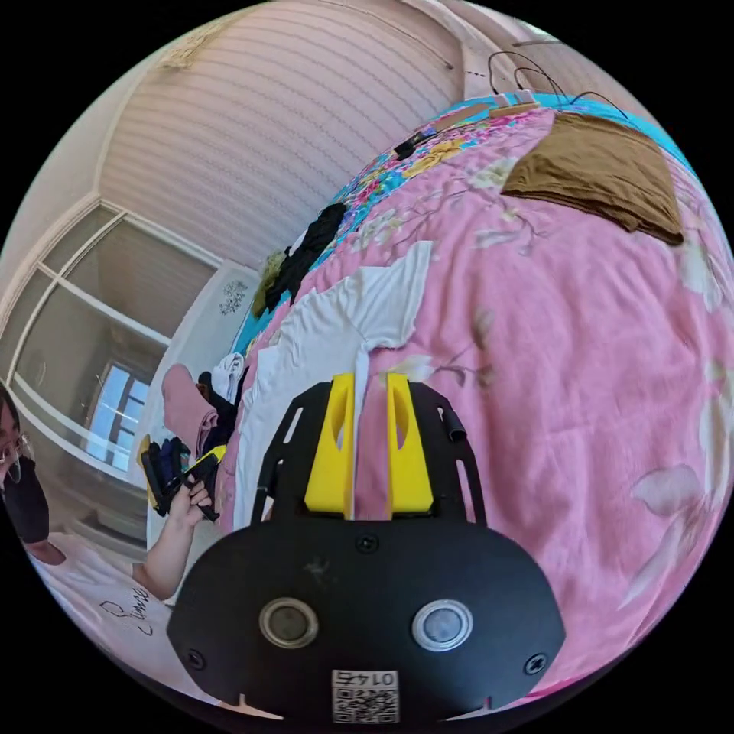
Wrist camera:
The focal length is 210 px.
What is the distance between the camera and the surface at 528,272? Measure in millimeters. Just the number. 138
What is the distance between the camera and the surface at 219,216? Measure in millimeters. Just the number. 1232
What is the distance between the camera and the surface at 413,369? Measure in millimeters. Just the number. 189
